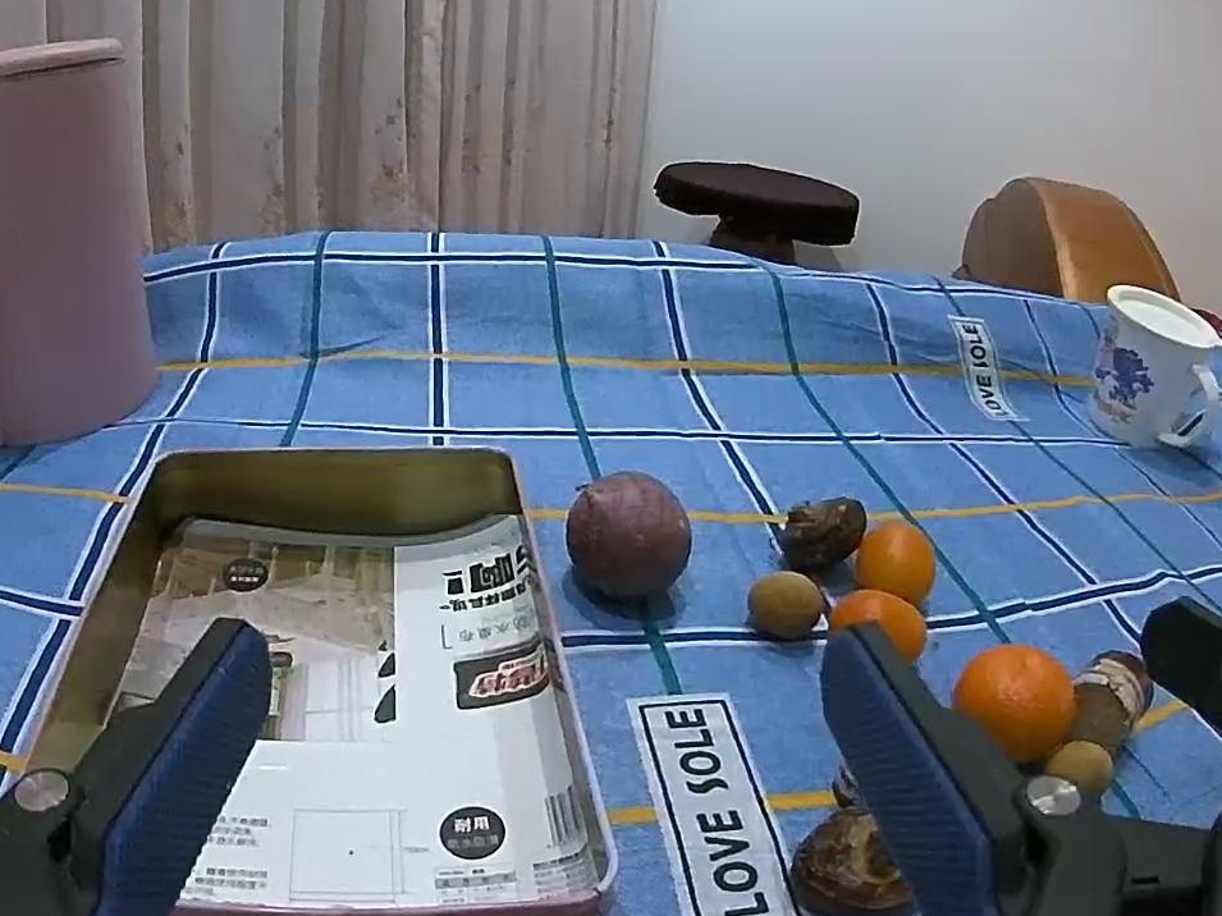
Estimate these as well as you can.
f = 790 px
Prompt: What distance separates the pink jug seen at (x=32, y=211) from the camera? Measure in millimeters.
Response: 338 millimeters.

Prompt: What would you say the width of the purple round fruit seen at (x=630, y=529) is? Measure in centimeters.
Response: 4.7 centimeters.

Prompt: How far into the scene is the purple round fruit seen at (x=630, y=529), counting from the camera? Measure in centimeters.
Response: 28.9 centimeters.

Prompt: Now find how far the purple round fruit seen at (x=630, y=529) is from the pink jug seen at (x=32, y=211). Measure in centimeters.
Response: 33.6 centimeters.

